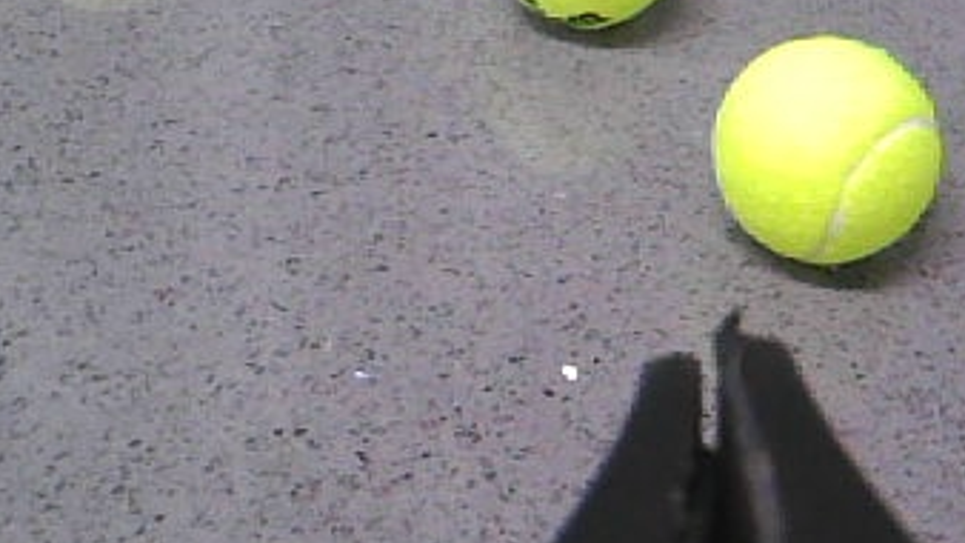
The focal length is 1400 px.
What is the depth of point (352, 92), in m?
0.461
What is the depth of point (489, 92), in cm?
47.2
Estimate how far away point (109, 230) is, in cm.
39.1
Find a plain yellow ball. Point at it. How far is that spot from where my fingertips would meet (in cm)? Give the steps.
Where the fingertips would meet: at (729, 453), depth ≈ 11.7 cm
Plain yellow ball: at (826, 127), depth ≈ 38.8 cm
Ahead = object depth − fingertip depth = 38.8 − 11.7 = 27.1 cm
Right of the fingertips ≈ 3.4 cm
Down from the fingertips ≈ -1.5 cm
Total distance = √(ahead² + right² + down²) = √(27.1² + 3.4² + (-1.5)²) = 27.4 cm
